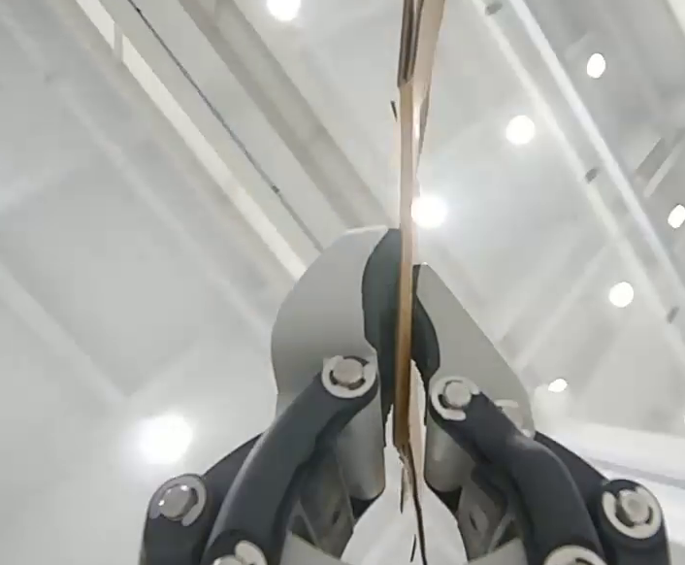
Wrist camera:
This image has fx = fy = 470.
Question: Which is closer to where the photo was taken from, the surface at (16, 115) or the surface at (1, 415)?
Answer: the surface at (1, 415)

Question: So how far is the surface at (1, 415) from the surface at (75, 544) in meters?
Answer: 0.94 metres

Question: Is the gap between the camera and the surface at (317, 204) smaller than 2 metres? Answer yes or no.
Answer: no

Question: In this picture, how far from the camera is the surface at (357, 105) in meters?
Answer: 4.31 metres

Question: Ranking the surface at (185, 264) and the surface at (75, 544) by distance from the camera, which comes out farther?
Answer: the surface at (185, 264)

